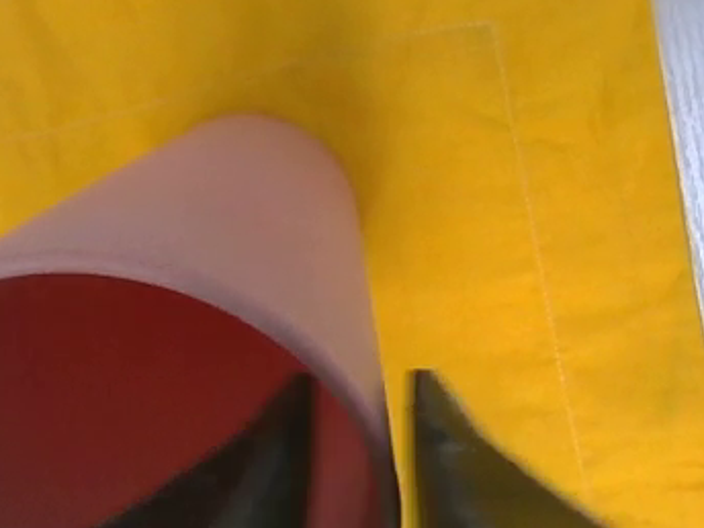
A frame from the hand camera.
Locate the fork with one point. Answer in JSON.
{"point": null}
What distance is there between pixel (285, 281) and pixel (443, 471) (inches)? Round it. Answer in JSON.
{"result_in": 2}
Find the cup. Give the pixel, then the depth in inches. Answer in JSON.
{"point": [217, 215], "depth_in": 5}
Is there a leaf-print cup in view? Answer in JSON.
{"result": false}
